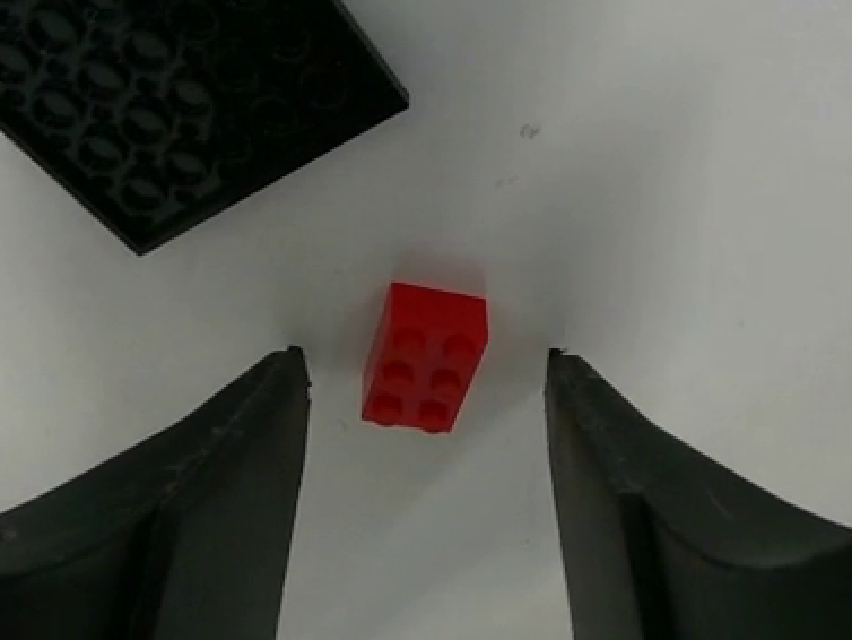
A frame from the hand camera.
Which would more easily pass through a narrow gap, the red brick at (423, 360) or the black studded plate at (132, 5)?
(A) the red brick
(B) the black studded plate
A
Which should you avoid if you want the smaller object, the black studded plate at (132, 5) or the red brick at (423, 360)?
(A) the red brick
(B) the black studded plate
B
